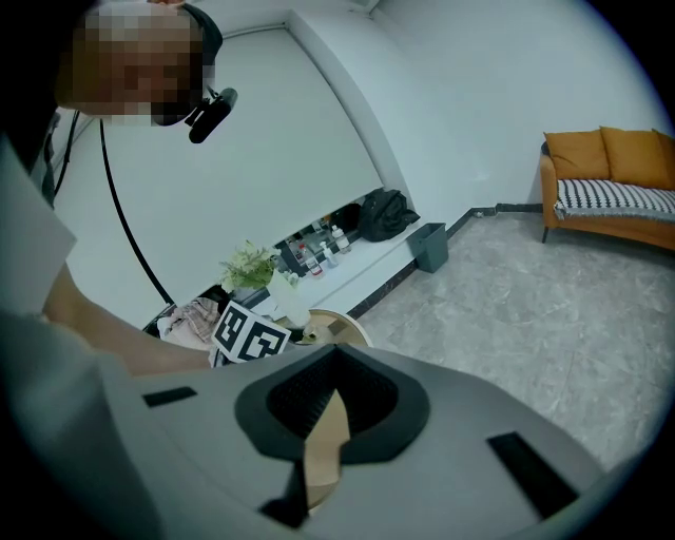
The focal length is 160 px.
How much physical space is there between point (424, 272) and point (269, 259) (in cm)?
113.5

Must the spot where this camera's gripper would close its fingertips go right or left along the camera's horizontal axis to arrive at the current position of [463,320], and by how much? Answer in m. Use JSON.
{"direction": "right", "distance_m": 0.656}

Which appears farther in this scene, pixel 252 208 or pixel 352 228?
pixel 352 228

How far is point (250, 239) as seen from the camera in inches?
35.21

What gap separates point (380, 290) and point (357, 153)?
102.9 cm

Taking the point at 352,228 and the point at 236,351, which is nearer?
the point at 236,351

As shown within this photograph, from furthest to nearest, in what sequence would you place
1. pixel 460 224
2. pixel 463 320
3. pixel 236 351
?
pixel 460 224
pixel 463 320
pixel 236 351

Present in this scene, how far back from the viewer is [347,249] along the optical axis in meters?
1.102

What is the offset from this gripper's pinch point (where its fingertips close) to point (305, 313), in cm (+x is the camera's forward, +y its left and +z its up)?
(38.8, 9.5, -10.1)

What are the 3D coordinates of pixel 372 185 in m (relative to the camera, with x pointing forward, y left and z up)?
(1.137, -0.277, 0.626)

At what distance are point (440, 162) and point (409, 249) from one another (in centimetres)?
86.2

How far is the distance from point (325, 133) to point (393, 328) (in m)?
1.356

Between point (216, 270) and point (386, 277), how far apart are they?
112.7cm

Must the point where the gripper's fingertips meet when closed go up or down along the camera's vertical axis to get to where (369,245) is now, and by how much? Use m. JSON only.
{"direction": "up", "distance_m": 0.195}

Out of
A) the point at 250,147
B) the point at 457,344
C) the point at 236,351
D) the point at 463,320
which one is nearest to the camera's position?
the point at 236,351

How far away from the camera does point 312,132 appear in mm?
888

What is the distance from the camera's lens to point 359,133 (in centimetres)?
101.4

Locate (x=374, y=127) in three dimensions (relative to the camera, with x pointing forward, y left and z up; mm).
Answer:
(883, -264, 967)

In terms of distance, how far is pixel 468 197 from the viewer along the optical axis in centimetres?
137.5

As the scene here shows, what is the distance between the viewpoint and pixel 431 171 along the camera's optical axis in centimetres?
108.7

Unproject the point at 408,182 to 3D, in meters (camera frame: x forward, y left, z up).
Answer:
(1.014, -0.516, 0.598)

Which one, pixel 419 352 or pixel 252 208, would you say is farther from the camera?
pixel 252 208

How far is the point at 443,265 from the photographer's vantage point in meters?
1.099

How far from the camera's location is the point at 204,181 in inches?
27.97

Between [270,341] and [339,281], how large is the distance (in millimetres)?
758

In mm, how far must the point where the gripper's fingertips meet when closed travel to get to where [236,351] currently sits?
143

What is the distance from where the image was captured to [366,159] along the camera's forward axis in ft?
3.530
